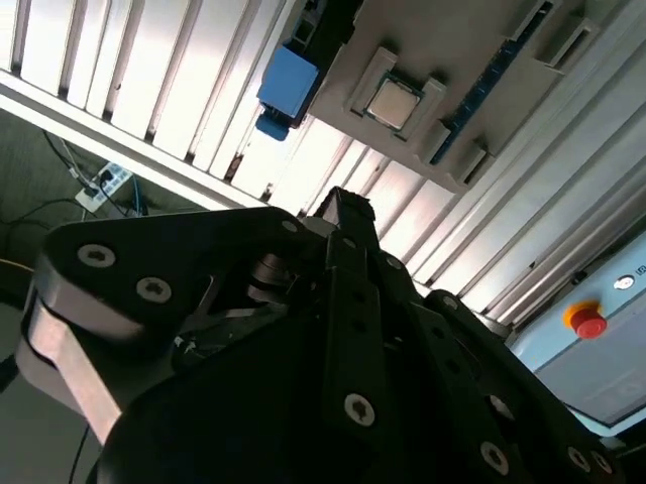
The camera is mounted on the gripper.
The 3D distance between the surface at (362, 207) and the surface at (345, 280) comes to 6 cm.
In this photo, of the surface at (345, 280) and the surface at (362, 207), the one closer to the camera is the surface at (345, 280).
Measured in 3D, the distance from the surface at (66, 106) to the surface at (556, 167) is 45 cm.
